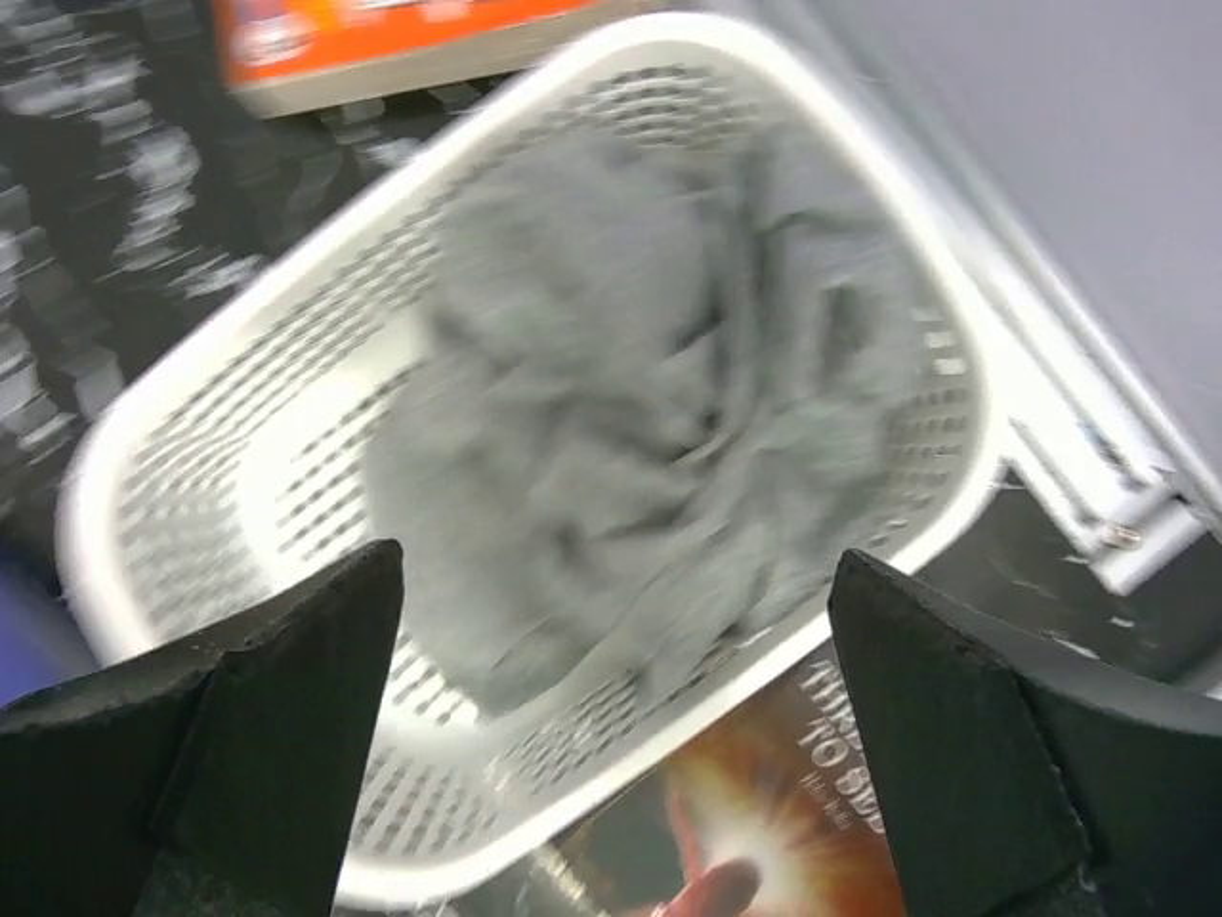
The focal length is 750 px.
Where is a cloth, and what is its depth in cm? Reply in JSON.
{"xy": [631, 459], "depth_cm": 26.2}
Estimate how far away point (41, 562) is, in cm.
38.5
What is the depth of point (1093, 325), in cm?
38.3
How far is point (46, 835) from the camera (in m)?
0.06
